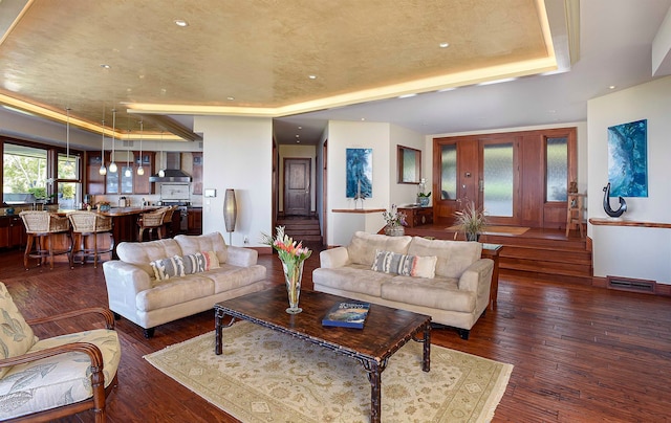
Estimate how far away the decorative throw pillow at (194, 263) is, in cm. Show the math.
Edges: (183, 264), (206, 261)
Actual size ≈ 26.6 cm
Size in the image = √((206 - 183)² + (264 - 261)²) = 23 px
Focal length ≈ 340 px
Depth = focal length × actual size / size in the image = 340 × 26.6 / 23 = 393.2 cm
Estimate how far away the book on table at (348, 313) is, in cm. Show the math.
Edges: (326, 313), (367, 316)
Actual size ≈ 30.6 cm
Size in the image = √((367 - 326)² + (316 - 313)²) = 41 px
Depth = focal length × actual size / size in the image = 340 × 30.6 / 41 = 253.8 cm
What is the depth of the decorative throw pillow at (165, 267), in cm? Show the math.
Edges: (153, 271), (183, 264)
Actual size ≈ 33.8 cm
Size in the image = √((183 - 153)² + (271 - 264)²) = 31 px
Depth = focal length × actual size / size in the image = 340 × 33.8 / 31 = 370.7 cm
